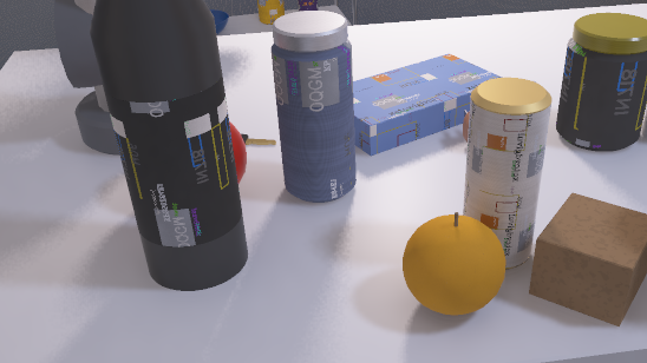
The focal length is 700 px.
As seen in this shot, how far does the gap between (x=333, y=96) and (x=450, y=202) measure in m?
0.138

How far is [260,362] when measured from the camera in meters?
0.446

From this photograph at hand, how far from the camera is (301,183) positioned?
59.0cm

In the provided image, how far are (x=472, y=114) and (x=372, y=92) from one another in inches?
10.21

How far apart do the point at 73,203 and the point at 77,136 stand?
0.134 meters

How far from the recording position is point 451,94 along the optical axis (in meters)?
0.700

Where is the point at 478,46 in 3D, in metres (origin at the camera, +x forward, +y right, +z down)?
(0.898, 0.200, -0.174)

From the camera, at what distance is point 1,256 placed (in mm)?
562

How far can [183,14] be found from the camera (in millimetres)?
422

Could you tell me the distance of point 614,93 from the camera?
24.19 inches

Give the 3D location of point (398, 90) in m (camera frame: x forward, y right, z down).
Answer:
(0.715, 0.077, -0.093)

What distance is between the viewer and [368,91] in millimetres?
717

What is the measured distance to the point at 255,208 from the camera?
0.601 meters
